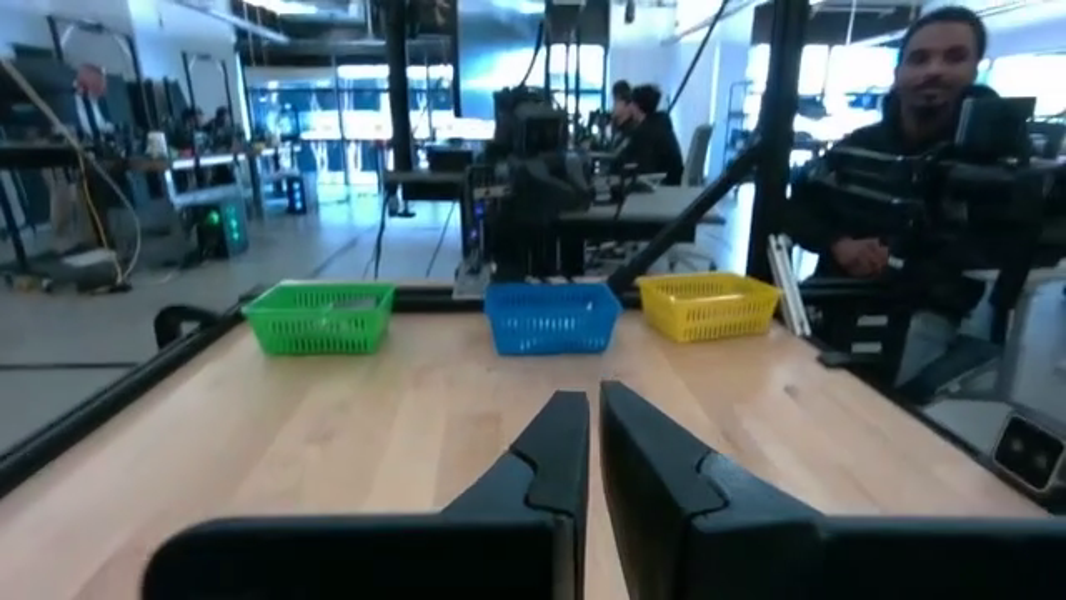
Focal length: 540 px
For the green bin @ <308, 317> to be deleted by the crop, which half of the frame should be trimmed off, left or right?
Left
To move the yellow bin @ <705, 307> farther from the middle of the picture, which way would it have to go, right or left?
Right
